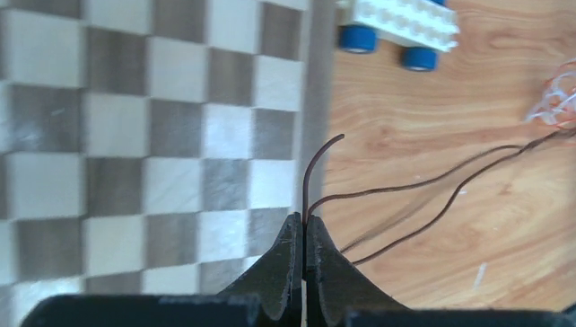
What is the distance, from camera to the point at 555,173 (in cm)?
46.7

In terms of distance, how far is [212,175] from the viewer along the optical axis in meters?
0.226

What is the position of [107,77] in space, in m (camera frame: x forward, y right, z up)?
(0.194, -0.088, 0.041)

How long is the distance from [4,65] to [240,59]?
10.9 centimetres

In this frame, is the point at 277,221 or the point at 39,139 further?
the point at 277,221

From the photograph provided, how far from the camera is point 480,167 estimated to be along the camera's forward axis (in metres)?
0.389

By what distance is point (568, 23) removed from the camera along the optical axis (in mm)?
436

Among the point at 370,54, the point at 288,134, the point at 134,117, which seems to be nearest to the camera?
the point at 134,117

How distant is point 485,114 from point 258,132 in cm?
26.3

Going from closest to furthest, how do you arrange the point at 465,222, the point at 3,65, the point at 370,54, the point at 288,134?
1. the point at 3,65
2. the point at 288,134
3. the point at 370,54
4. the point at 465,222

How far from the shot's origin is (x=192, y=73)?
0.214 m

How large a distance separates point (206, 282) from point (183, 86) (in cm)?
11.4

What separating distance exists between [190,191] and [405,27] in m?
0.187

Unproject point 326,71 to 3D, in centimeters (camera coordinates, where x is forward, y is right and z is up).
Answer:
(25.6, 2.5, 6.0)

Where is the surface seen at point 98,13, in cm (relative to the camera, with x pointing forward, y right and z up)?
(19.0, -8.9, 7.0)

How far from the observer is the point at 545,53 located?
0.420 m

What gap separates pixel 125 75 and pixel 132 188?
5.7 centimetres

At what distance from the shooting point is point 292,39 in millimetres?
241

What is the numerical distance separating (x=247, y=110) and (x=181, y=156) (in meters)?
0.047

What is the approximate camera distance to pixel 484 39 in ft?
1.203

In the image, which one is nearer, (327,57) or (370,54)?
(327,57)

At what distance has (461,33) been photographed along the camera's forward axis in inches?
13.80

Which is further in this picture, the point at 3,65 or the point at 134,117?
the point at 134,117
